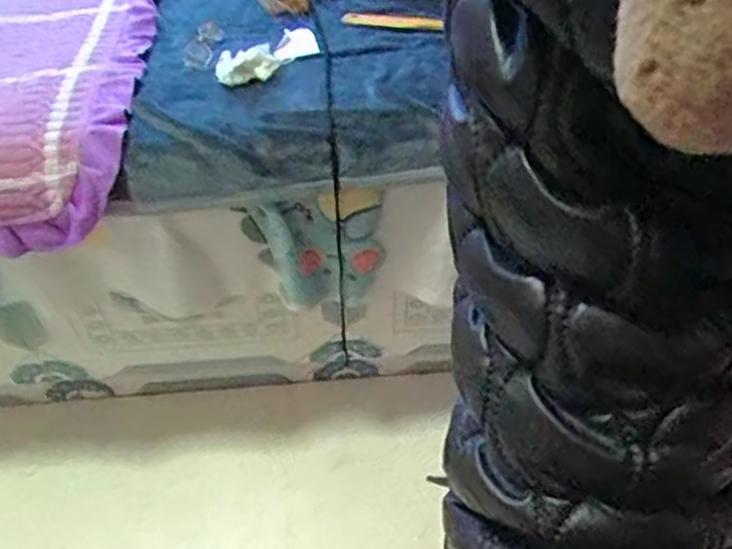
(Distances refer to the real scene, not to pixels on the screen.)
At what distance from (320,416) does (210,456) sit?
0.18 metres

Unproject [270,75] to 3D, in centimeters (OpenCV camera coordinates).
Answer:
(-11.0, -22.9, 82.3)

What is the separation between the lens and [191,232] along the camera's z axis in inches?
30.87

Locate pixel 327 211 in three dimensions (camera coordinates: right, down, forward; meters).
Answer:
(-0.043, -0.070, 0.794)

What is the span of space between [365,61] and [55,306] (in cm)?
48.6

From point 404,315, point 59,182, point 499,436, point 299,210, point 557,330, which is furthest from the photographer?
point 404,315

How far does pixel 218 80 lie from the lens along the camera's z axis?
2.642 ft

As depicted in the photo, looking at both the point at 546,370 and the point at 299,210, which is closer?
the point at 546,370

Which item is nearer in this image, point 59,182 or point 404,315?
point 59,182

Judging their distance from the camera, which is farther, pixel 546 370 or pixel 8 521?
pixel 8 521

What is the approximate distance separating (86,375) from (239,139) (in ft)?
1.66

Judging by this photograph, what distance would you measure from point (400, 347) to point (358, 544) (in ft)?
0.95

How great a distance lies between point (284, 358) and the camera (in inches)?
41.93

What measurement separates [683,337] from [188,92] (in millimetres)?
688

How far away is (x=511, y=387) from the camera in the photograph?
0.24 m

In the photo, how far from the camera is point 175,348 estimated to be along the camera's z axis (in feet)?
3.36

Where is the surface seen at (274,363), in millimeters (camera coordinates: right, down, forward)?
(-139, 134, 1081)

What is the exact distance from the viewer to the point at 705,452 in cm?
22.3

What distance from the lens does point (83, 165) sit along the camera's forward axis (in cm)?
70.7

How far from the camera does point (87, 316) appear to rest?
916 millimetres

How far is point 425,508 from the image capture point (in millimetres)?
1032

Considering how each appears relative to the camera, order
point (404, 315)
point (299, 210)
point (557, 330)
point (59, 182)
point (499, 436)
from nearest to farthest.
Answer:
1. point (557, 330)
2. point (499, 436)
3. point (59, 182)
4. point (299, 210)
5. point (404, 315)

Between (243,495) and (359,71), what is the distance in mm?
636
